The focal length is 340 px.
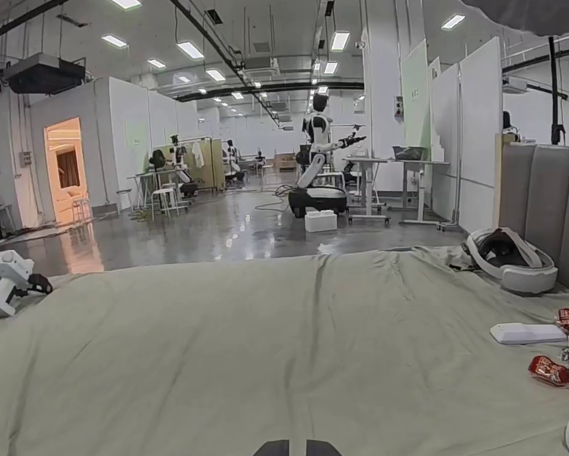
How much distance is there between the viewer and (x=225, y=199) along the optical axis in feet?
20.29

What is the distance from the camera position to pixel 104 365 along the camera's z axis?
476 mm

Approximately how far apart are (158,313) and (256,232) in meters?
3.12

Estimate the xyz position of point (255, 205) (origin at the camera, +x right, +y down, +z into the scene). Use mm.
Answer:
(-451, -363, 5353)

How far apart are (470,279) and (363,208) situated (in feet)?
11.70

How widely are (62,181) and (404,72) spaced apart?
7021 millimetres

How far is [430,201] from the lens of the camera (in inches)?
165.99

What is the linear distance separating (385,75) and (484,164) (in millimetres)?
3635

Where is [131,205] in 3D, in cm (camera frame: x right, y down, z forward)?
(-312.4, -57.3, 658.5)

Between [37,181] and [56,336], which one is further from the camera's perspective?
[37,181]

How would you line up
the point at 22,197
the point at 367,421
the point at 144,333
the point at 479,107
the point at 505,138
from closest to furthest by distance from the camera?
1. the point at 367,421
2. the point at 144,333
3. the point at 505,138
4. the point at 479,107
5. the point at 22,197

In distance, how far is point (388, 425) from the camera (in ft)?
1.07

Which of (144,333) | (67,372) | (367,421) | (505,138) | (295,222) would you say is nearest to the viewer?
(367,421)

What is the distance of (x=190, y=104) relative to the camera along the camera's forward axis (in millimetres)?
6996

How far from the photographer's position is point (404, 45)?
210.77 inches

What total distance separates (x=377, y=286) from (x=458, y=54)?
726.2cm

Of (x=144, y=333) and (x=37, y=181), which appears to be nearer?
(x=144, y=333)

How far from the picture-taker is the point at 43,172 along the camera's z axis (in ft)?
20.69

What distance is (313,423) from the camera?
342 mm

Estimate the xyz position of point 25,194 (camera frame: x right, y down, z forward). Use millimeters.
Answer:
(-5570, -1063, 6050)

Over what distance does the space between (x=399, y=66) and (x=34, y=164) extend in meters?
7.61

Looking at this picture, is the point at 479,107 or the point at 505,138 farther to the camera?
the point at 479,107

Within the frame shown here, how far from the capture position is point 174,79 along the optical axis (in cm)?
711.2
